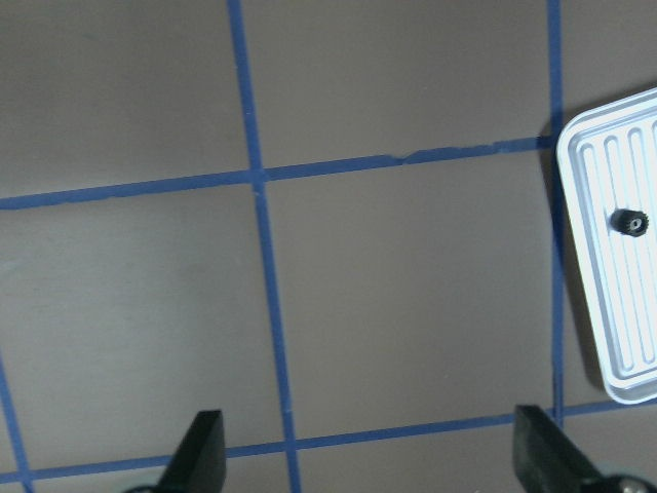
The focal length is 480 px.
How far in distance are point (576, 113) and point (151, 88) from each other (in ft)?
1.092

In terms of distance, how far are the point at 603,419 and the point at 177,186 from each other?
0.430 meters

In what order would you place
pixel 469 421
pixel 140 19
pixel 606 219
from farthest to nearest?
pixel 469 421 → pixel 606 219 → pixel 140 19

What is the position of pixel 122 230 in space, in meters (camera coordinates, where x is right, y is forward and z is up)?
(-0.167, 0.385, 0.013)

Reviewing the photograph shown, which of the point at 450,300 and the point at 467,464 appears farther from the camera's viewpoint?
the point at 467,464

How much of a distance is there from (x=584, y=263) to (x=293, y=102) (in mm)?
276

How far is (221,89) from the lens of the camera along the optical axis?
14.37 inches

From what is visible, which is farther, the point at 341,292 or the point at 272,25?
the point at 341,292

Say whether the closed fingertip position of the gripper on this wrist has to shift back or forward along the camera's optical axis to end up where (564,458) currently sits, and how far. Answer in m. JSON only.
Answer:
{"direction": "back", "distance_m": 0.046}

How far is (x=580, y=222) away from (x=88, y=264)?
406mm

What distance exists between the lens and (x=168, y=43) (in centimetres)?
35.7

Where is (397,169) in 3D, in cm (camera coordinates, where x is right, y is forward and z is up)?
(5.4, 38.3, 6.1)

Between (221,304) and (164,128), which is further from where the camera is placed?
(221,304)

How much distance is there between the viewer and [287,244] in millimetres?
392

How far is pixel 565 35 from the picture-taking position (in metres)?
0.367

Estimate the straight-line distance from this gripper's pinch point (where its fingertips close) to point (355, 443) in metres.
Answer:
0.297

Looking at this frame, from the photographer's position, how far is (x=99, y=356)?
1.333 ft

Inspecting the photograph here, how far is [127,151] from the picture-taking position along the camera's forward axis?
0.372 meters

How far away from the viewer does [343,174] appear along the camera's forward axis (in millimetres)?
382

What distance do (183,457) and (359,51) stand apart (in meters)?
0.322

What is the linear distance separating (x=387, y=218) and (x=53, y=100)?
0.273 m

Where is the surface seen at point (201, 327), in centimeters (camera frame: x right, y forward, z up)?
(-10.9, 40.4, -6.8)

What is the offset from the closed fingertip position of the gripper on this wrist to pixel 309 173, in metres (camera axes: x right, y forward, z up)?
(-0.029, 0.220, 0.116)

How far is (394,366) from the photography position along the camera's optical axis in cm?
41.8

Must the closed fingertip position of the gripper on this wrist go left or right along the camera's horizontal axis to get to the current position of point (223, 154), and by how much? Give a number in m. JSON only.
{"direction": "left", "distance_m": 0.096}

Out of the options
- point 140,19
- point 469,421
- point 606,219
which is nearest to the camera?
point 140,19

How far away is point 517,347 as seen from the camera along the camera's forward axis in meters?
0.419
